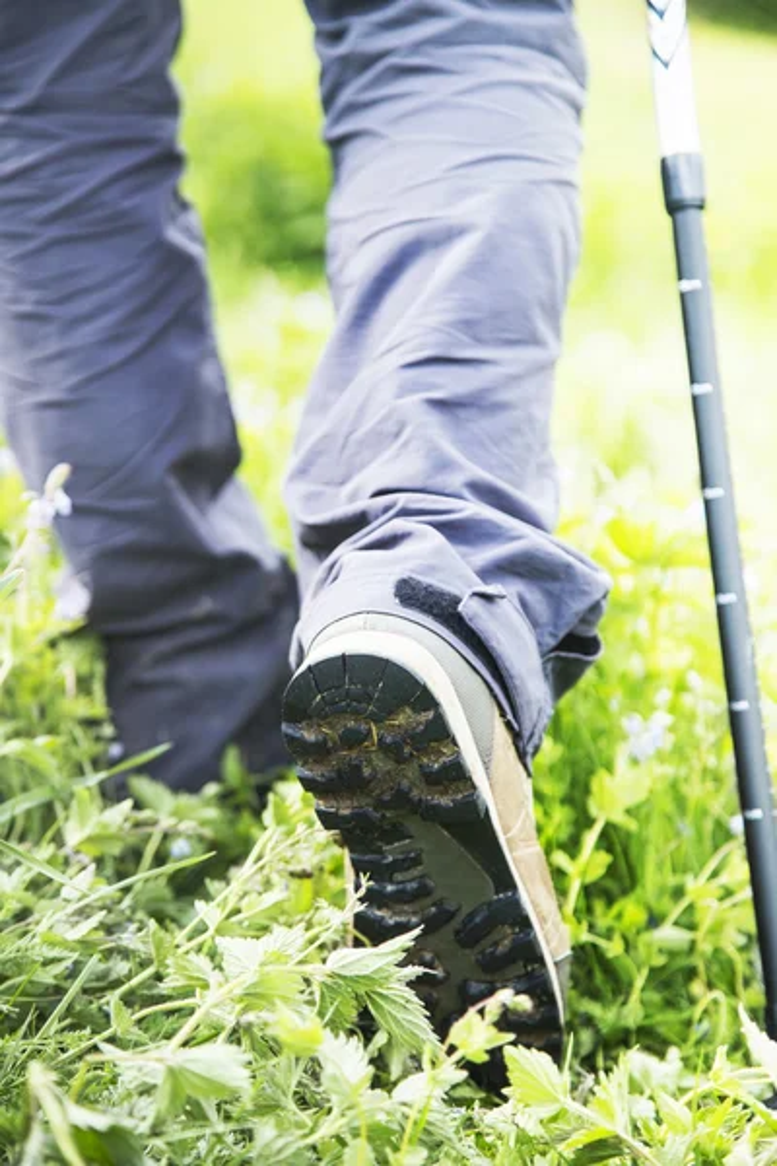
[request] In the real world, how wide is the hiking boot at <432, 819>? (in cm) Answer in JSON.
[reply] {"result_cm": 9.3}
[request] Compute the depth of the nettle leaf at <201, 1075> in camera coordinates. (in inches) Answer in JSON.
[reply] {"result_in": 32.6}
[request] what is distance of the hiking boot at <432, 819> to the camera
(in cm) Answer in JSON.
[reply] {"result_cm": 97.4}
